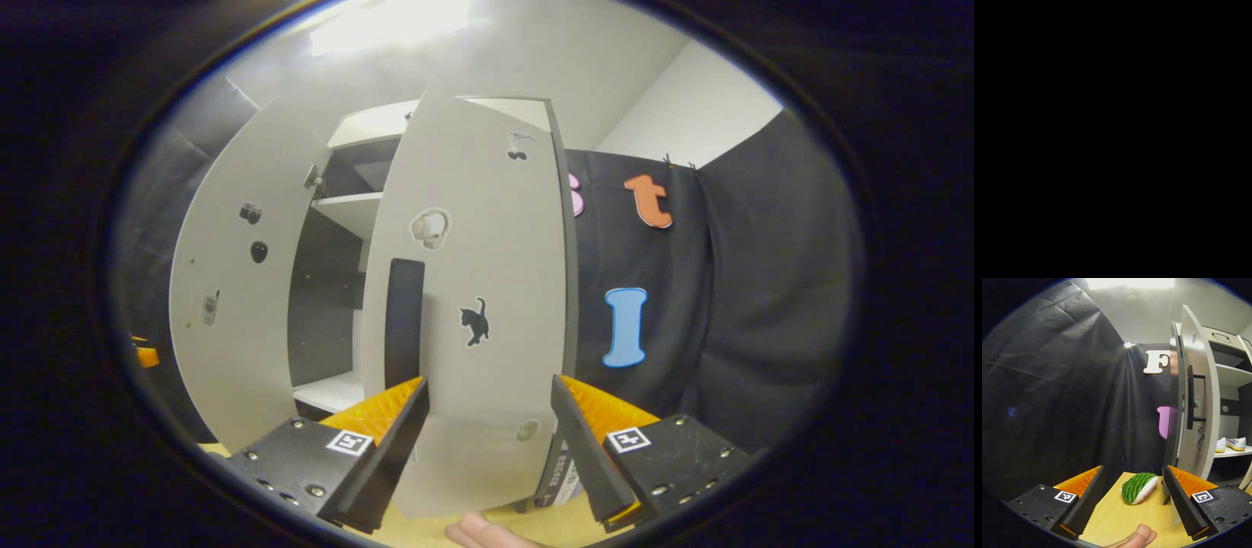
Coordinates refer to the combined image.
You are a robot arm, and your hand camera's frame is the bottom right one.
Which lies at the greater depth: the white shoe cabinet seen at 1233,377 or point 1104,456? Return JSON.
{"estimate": "point 1104,456"}

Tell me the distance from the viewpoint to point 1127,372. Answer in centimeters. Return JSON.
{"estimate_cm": 97.7}

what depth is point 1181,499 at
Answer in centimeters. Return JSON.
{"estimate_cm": 6.2}

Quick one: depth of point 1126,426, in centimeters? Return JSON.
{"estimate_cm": 98.2}

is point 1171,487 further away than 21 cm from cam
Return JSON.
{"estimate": false}

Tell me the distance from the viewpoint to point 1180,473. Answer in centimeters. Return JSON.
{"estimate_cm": 11.0}

